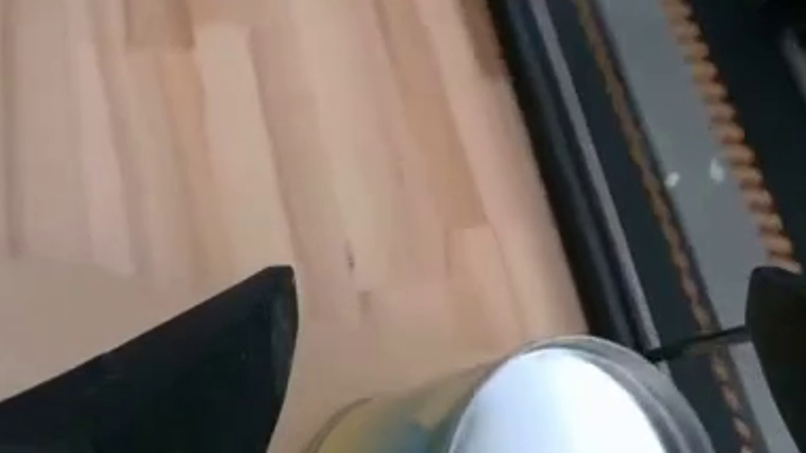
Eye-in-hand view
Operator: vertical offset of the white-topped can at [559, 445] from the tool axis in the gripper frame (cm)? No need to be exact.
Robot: 5 centimeters down
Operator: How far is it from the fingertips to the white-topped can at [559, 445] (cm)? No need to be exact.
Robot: 5 centimeters
